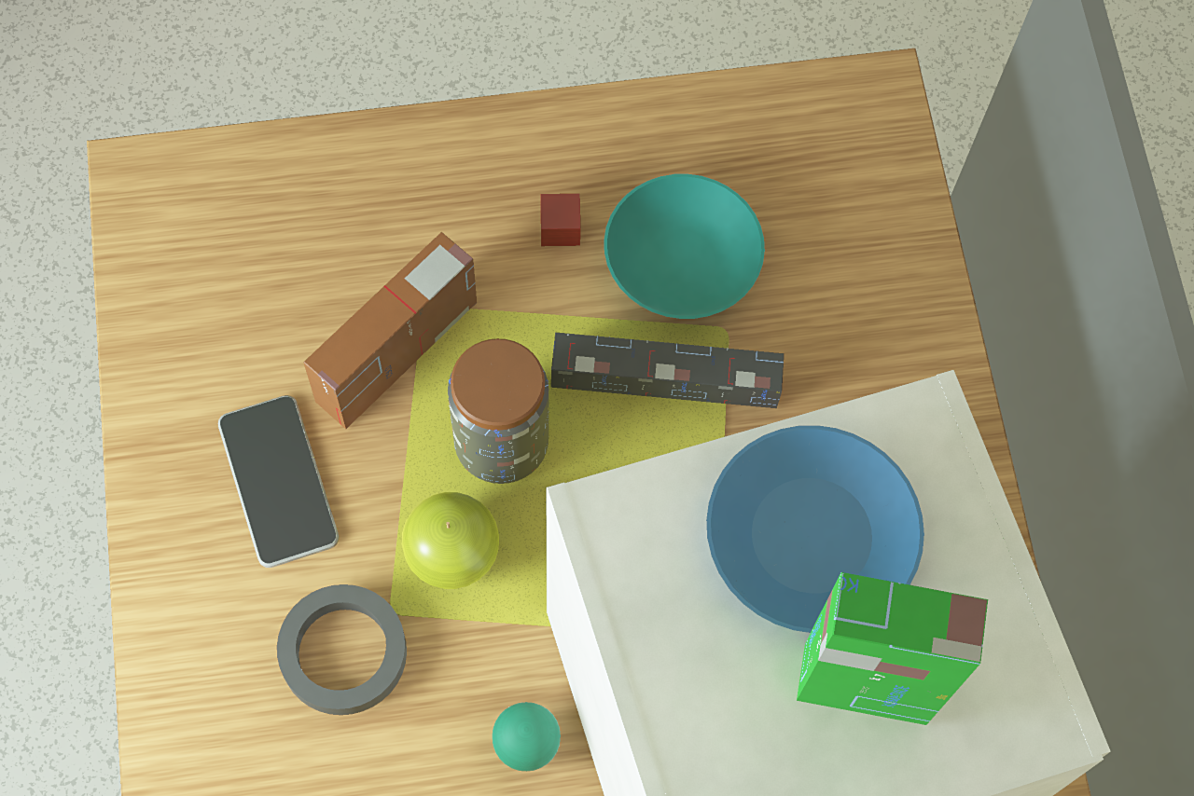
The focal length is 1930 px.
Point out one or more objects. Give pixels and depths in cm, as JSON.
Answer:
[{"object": "box", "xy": [667, 370], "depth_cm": 170.0}, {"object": "cube", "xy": [560, 219], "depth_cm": 176.1}]

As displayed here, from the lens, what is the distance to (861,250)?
1797 mm

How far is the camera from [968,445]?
4.500ft

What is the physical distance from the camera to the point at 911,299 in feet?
5.840

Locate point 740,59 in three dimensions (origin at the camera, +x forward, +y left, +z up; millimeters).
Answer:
(2926, -218, 515)

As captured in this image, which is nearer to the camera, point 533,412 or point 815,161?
point 533,412

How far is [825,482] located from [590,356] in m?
0.398

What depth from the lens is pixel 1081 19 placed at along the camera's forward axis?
67.81 inches

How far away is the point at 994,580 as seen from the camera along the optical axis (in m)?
1.336

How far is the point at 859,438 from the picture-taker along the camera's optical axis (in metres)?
1.348

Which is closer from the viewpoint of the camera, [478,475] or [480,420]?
[480,420]

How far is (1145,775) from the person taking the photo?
180.1cm

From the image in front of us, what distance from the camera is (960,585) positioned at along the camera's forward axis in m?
1.334

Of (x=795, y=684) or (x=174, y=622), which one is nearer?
(x=795, y=684)

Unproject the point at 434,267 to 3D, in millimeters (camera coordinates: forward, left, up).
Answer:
(1676, 142, 114)

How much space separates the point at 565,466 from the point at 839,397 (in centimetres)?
25.6

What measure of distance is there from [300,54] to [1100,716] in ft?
5.278

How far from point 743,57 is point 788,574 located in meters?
1.724
